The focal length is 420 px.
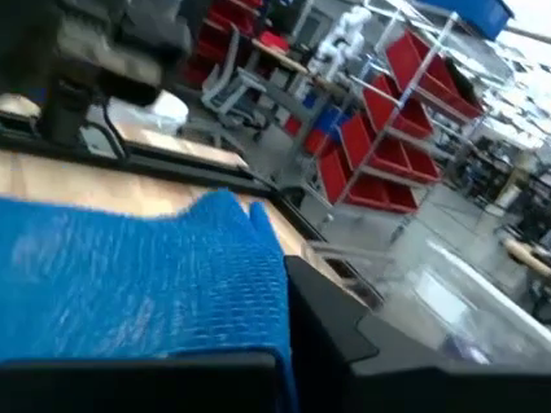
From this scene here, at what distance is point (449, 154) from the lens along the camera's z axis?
370.1cm

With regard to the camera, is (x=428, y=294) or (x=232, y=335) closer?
(x=232, y=335)

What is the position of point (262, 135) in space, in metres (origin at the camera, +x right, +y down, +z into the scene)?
(-0.131, -0.676, 3.978)

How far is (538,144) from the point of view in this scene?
4.314 meters

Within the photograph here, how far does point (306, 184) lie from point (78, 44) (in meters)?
3.278

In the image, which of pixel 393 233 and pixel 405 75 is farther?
pixel 393 233

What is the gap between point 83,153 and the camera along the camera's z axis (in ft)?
1.661

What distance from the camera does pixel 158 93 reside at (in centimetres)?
21.2

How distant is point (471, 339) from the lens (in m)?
0.358

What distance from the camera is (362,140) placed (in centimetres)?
311.2

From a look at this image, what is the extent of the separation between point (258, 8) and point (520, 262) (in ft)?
10.740

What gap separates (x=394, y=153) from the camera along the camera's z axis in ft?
10.852

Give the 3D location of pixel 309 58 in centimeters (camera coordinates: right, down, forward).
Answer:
(28.6, -128.6, 366.0)

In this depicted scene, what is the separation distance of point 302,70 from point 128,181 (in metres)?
3.228

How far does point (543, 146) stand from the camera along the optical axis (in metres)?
4.291

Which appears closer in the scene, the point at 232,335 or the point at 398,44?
the point at 232,335

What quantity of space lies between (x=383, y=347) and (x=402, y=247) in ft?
12.307
